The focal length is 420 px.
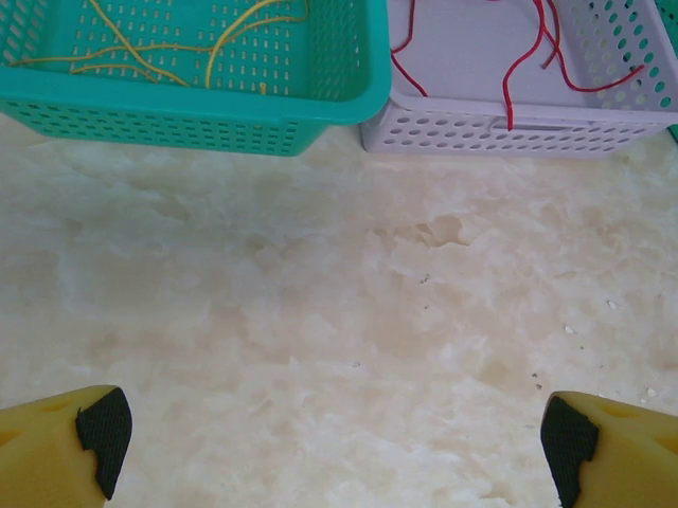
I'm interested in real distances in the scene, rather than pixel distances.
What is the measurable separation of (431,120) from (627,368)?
253 millimetres

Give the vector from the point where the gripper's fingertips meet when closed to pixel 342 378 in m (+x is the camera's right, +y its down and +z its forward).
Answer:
(0.007, 0.048, 0.191)

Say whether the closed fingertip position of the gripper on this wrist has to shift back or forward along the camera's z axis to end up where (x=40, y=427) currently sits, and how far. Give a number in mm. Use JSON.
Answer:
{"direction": "back", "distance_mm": 22}

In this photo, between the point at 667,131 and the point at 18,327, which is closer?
the point at 18,327

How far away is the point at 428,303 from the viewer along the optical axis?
31.4 centimetres

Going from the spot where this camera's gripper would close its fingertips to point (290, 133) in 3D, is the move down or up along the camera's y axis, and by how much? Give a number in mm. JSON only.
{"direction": "up", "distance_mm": 114}

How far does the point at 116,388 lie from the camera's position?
91 millimetres

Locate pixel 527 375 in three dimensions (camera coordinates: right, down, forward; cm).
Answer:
(14.7, 8.9, 31.2)

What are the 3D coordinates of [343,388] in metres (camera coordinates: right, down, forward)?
(0.008, 0.089, 0.282)

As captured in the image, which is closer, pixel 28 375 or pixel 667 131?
pixel 28 375

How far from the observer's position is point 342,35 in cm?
28.3

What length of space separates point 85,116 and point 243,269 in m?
0.135

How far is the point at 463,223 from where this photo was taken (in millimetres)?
341

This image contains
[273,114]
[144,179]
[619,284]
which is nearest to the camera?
[273,114]

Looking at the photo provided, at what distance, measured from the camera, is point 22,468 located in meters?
0.064

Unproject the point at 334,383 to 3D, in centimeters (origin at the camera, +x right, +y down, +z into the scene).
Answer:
(0.2, 8.5, 28.2)

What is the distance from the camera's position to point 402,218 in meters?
0.331

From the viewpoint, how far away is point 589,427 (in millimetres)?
78

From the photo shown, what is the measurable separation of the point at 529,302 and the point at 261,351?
0.699 ft

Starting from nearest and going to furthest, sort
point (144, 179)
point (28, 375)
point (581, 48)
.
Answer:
point (28, 375) → point (144, 179) → point (581, 48)

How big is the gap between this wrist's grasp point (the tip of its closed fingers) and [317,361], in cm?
19.4

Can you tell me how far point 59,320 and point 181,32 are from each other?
0.242m

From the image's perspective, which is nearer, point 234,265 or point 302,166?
point 234,265

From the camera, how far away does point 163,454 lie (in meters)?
0.249

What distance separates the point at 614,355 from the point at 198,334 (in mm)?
322

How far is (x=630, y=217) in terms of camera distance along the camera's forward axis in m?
0.379
